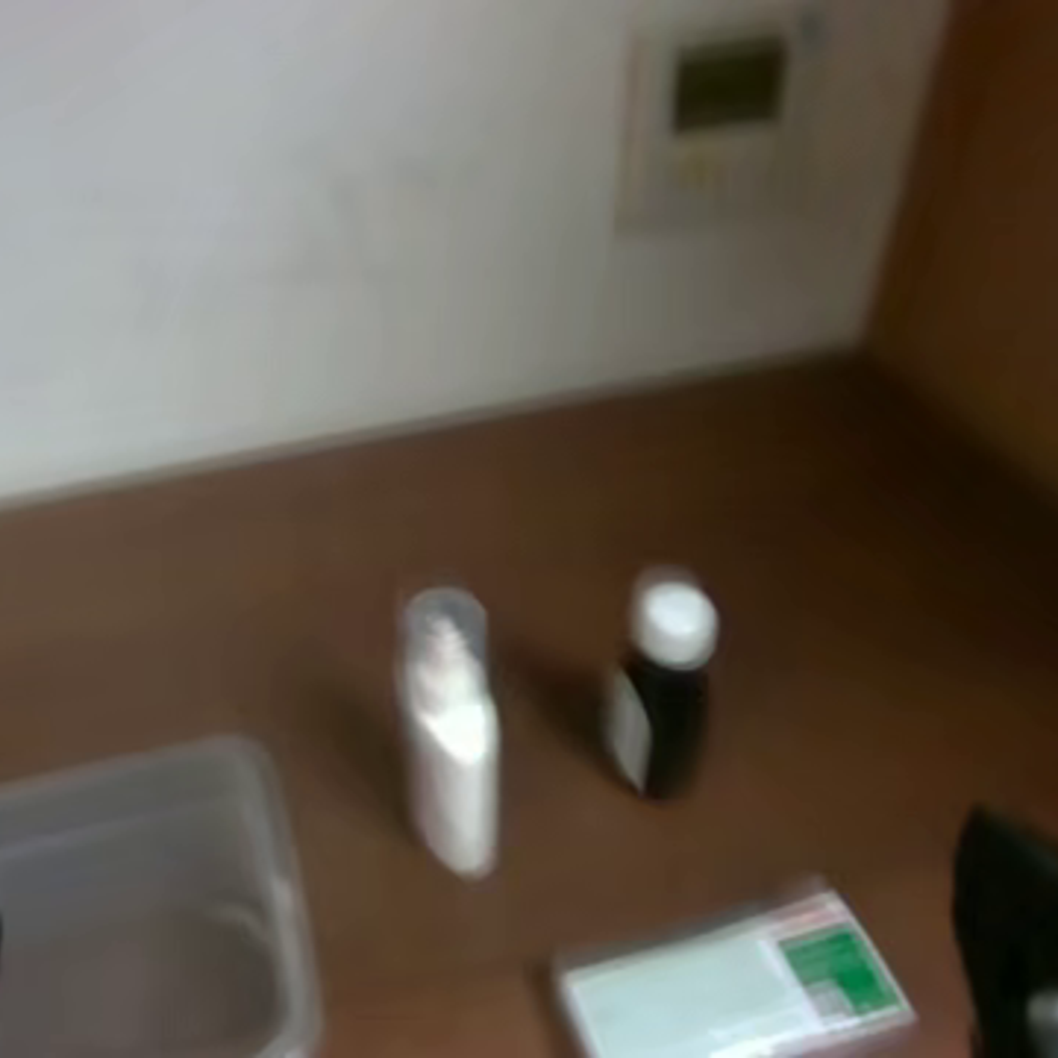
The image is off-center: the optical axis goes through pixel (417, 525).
Give me the signed offset of the white bottle from the camera along each of the axes x right, y down, z forward, in inches.

(0.5, 3.0, 15.1)

